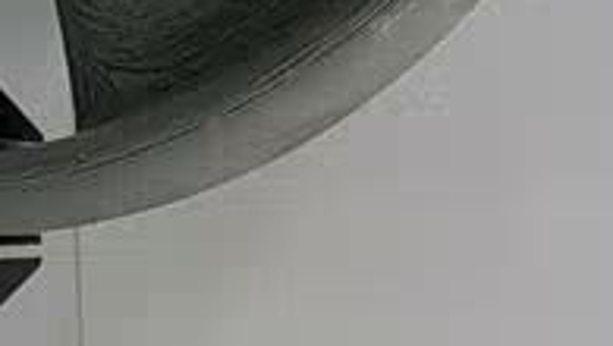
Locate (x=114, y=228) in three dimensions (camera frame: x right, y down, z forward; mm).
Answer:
(-108, 31, 382)

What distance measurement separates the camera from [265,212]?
0.374 metres

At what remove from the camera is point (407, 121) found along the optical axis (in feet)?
1.191

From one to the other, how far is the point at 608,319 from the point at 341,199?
159 millimetres

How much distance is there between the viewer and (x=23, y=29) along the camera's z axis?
37.7 centimetres

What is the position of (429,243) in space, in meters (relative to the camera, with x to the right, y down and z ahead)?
(0.067, 0.039, 0.368)

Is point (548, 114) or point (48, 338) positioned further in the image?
point (48, 338)

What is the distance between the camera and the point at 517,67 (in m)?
0.355

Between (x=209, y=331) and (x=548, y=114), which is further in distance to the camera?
(x=209, y=331)

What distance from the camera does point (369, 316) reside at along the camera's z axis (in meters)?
0.374

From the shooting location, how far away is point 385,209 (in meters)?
0.368

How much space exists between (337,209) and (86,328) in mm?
162

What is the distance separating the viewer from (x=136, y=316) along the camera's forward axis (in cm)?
38.6

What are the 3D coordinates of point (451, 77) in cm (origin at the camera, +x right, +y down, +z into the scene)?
(7.6, -5.0, 35.9)

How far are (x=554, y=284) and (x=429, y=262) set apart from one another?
0.069 meters

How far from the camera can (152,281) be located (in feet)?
1.259

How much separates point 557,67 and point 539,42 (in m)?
0.016

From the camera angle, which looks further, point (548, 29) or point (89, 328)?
point (89, 328)

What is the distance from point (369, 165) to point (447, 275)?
7.4cm

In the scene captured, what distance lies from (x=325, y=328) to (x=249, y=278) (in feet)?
0.166

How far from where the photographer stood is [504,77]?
35.6cm
